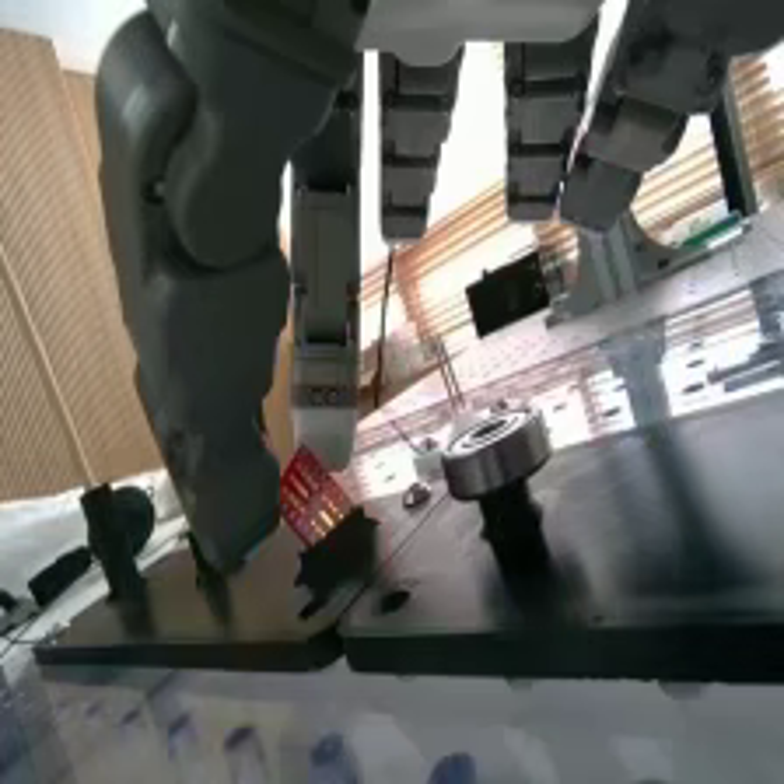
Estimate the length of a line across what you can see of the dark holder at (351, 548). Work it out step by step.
Actual size ≈ 2.6 cm
Edge pixels: (307, 586), (376, 527)
Size in the image = √((376 - 307)² + (586 - 527)²) = 91 px
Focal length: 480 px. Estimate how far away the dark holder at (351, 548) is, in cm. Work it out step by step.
Depth = focal length · actual size / size in the image = 480 · 2.6 / 91 = 13.7 cm
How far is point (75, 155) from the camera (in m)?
2.55
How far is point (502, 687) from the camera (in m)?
0.07
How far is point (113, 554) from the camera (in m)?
0.23
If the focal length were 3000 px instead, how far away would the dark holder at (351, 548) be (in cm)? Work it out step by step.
Depth = focal length · actual size / size in the image = 3000 · 2.6 / 91 = 85.7 cm
